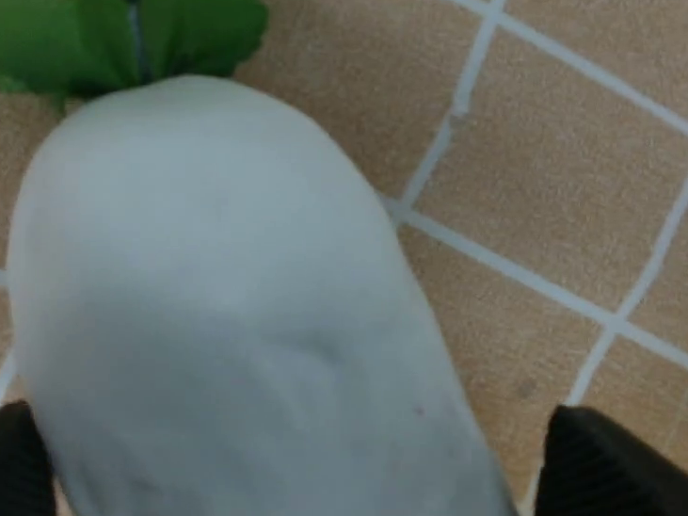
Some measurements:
1. Check: point x=415, y=439 nearer than 0.05 m to camera?
1: No 2: Yes
1
2. Check: point x=240, y=360 nearer than 0.04 m to camera?
1: No 2: Yes
1
3. Check: point x=27, y=117 nearer than 0.1 m to camera?
1: No 2: Yes
1
4. Check: point x=327, y=477 nearer than 0.3 m to camera?
1: No 2: Yes
2
5. Check: point x=360, y=426 nearer than 0.06 m to camera?
1: No 2: Yes
1
6. Check: point x=664, y=445 nearer than 0.29 m to camera?
1: Yes 2: No
1
7. Estimate depth: point x=657, y=388.
1: 0.173 m 2: 0.106 m
1
8. How long would a straight line from point x=360, y=426 to point x=27, y=117 be?
1: 0.047 m 2: 0.076 m
2
